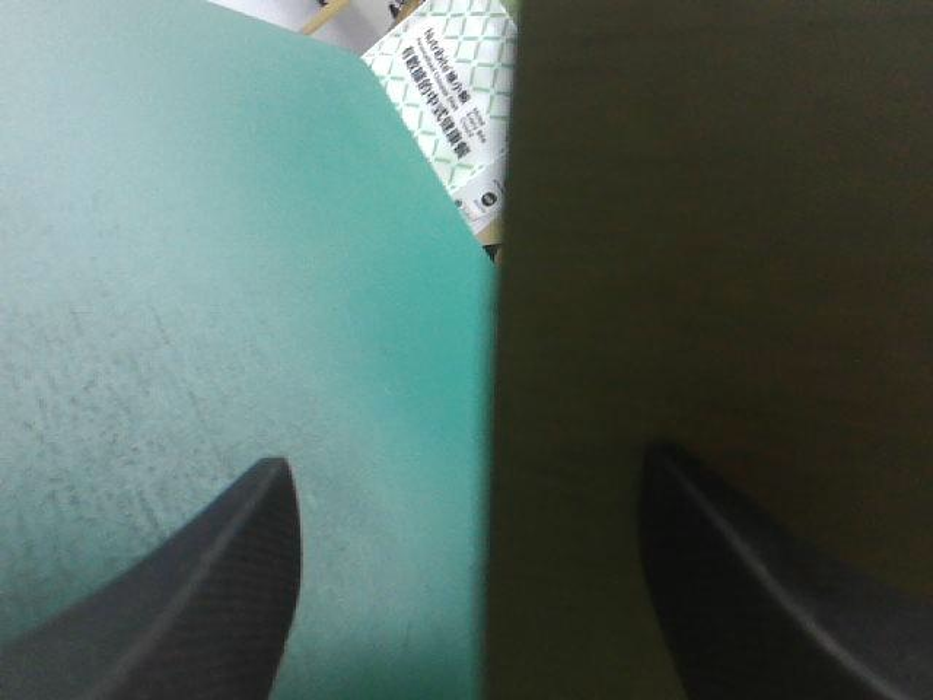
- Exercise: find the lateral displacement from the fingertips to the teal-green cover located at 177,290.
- Looks like 0.168 m left.
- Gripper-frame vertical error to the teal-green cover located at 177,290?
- Move the gripper 0.068 m down.
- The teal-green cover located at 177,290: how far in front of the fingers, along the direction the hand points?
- I'd say 0.310 m.
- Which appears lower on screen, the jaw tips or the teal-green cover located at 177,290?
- In the picture, the jaw tips appear lower than the teal-green cover located at 177,290.
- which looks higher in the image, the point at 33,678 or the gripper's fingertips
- The gripper's fingertips are higher in the image.
